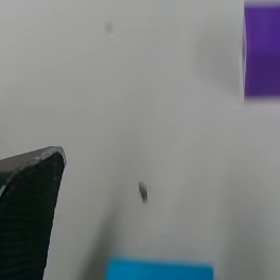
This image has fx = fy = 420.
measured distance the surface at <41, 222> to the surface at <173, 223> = 69 mm.
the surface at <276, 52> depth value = 154 mm.
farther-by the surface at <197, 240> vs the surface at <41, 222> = 54 mm.
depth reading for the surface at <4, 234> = 71 mm.
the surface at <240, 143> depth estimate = 167 mm.
